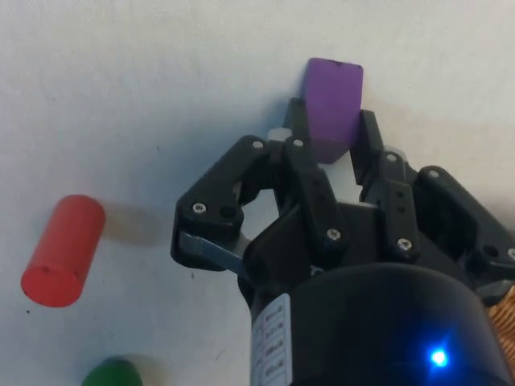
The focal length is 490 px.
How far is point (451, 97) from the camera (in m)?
0.265
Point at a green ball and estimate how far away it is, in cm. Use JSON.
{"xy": [113, 371], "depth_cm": 34.6}
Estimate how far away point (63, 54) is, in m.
0.236
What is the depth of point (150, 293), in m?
0.329
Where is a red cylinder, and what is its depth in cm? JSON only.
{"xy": [54, 277], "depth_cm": 23.5}
